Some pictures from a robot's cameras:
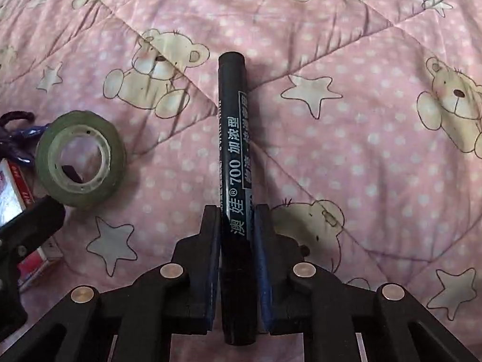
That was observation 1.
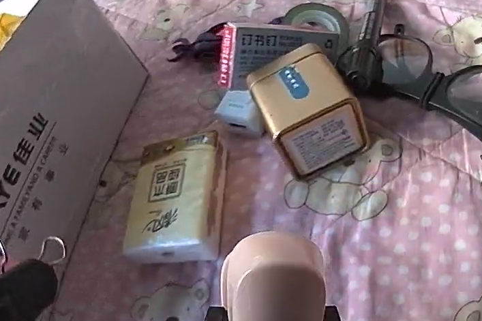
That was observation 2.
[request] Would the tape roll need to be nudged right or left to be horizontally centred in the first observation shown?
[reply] right
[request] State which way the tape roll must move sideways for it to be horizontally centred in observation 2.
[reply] left
